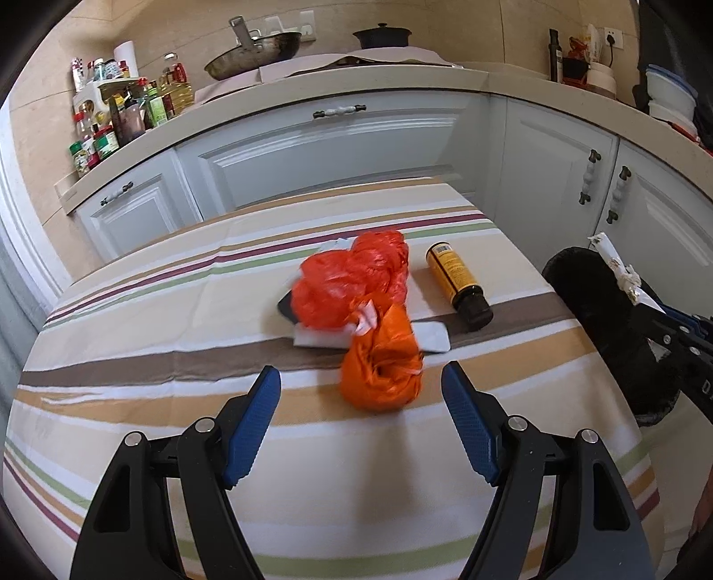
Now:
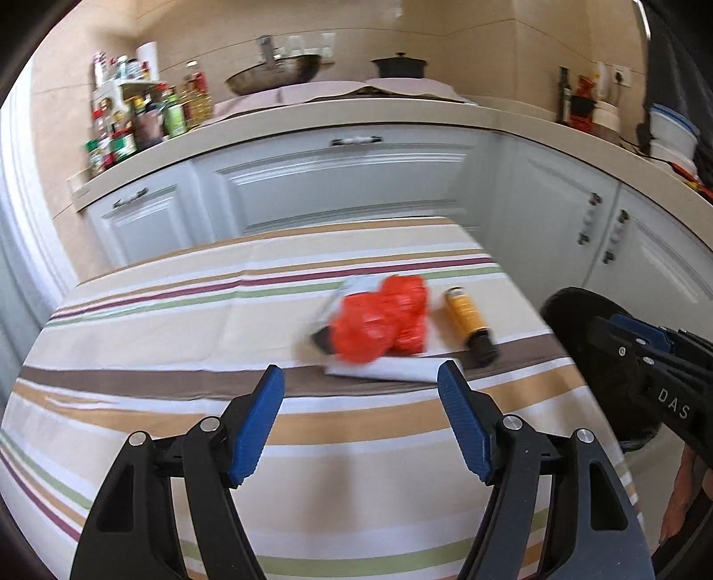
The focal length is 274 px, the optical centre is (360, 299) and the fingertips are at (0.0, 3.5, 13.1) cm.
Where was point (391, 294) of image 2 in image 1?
[362, 250]
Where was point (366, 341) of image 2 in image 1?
[328, 302]
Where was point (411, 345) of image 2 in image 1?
[387, 307]
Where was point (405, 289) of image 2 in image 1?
[378, 244]
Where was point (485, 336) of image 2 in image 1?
[474, 295]
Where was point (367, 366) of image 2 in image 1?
[336, 334]
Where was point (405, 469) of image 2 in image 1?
[394, 451]
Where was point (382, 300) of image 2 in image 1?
[350, 256]
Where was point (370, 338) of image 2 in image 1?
[332, 298]
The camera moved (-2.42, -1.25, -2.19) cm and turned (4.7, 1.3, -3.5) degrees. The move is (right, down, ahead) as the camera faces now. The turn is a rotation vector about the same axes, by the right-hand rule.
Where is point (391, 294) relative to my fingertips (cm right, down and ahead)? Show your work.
Match in image 1: (362, 250)
Lens distortion: small
Corrected for the turn = (362, 250) rotated by (-4.7, -1.3, 3.5) degrees = (358, 273)
Shift in x = 358 - 391 = -33 px
Pixels from centre = 358 - 360 = -2 px
Depth = (focal length · move right - pixels from centre · move ahead) / shift = (274 · (-2.42) - (-2) · (-2.19)) / (-33) = (-663.08 - 4.38) / (-33) = -667.46 / (-33) = 20.2 cm
Right of the camera = (x - centre x) · depth / focal length = (391 - 360) · 20.2 / 274 = 2.3 cm
Down from the camera = (y - centre y) · depth / focal length = (294 - 299) · 20.2 / 274 = -0.4 cm
From the fingertips = (right, down, depth) - fingertips = (2.3, -0.4, 20.2) - (0.0, 3.5, 13.1) = (2.3, -3.9, 7.1) cm
Between the fingers? no
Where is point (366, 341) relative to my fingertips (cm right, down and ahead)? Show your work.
Match in image 1: (328, 302)
Lens distortion: small
Corrected for the turn = (328, 302) rotated by (-4.7, -1.3, 3.5) degrees = (321, 322)
Shift in x = 321 - 366 = -45 px
Pixels from centre = 321 - 360 = -39 px
Depth = (focal length · move right - pixels from centre · move ahead) / shift = (274 · (-2.42) - (-39) · (-2.19)) / (-45) = (-663.08 - 85.41) / (-45) = -748.49 / (-45) = 16.6 cm
Right of the camera = (x - centre x) · depth / focal length = (366 - 360) · 16.6 / 274 = 0.4 cm
Down from the camera = (y - centre y) · depth / focal length = (341 - 299) · 16.6 / 274 = 2.5 cm
From the fingertips = (right, down, depth) - fingertips = (0.4, 2.5, 16.6) - (0.0, 3.5, 13.1) = (0.4, -1.0, 3.5) cm
Between the fingers? no
